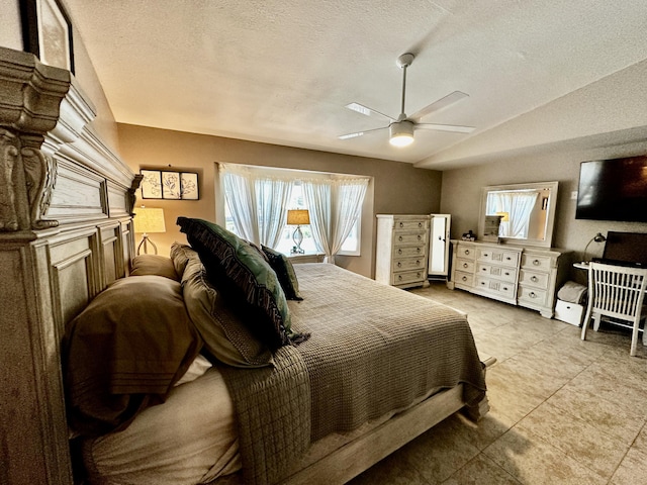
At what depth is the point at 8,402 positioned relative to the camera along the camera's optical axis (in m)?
0.58

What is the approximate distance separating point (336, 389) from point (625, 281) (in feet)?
11.1

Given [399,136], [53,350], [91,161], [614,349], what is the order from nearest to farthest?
[53,350], [91,161], [399,136], [614,349]

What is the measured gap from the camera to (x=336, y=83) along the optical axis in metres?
2.42

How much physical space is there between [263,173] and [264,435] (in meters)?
3.36

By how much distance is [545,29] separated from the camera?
2.02 meters

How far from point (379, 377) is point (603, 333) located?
11.3ft

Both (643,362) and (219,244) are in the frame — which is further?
(643,362)

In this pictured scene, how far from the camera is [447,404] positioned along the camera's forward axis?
1609 mm

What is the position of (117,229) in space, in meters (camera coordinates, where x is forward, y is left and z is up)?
(1.60, 1.28, 0.08)

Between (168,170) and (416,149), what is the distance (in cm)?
359

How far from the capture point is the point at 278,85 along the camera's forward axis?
2367 mm

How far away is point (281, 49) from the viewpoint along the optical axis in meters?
1.94

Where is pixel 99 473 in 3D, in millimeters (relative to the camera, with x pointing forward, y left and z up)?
(779, 680, -701)

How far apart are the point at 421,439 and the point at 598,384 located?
1716 mm

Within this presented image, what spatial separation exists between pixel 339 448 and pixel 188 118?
317 cm

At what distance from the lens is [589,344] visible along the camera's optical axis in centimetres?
275

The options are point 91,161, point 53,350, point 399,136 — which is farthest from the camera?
point 399,136

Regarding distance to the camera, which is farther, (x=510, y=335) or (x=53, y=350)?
(x=510, y=335)

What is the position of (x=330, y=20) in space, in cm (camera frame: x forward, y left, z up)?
(174, -4, 151)

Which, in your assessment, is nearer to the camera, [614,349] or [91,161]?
[91,161]

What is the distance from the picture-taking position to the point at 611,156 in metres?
3.21

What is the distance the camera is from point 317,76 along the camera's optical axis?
2.29 meters
